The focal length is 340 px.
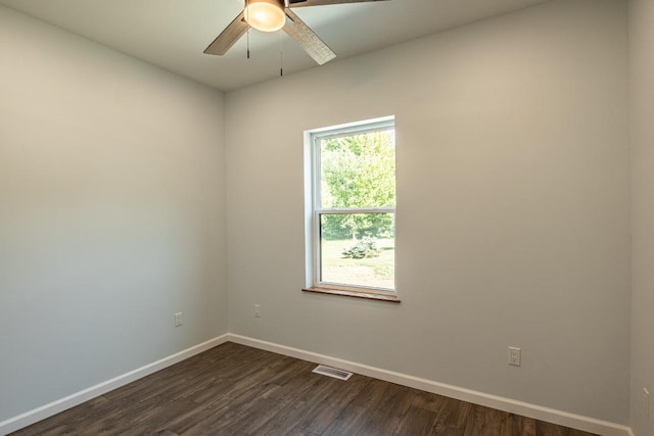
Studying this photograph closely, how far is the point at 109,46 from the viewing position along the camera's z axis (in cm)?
264

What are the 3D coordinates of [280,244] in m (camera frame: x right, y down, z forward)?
(-0.45, 0.26, 3.30)

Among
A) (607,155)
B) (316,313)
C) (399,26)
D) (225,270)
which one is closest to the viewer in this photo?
(607,155)

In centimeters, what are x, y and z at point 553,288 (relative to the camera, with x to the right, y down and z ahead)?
(145, 45, 216)

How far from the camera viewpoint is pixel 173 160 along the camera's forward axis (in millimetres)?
3129

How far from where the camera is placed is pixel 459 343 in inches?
96.6

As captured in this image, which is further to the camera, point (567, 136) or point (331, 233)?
point (331, 233)

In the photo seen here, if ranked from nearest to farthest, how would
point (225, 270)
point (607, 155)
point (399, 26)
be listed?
point (607, 155), point (399, 26), point (225, 270)

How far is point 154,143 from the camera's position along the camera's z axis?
2.98 meters

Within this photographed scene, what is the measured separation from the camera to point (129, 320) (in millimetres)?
2775

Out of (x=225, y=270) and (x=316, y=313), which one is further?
(x=225, y=270)

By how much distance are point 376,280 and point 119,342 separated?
7.07 ft

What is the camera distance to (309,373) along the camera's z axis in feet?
9.48

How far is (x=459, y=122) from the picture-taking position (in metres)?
2.44

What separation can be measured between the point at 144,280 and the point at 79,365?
2.41ft

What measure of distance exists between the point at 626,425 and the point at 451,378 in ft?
3.24

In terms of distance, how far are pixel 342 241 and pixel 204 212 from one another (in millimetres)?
1443

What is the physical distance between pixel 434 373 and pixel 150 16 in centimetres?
323

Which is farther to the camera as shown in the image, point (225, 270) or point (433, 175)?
point (225, 270)

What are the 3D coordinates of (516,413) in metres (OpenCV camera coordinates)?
(1.26, 1.30, 2.25)

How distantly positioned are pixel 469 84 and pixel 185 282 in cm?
297

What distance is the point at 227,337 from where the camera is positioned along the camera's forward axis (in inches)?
144

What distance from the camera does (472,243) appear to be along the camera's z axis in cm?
240
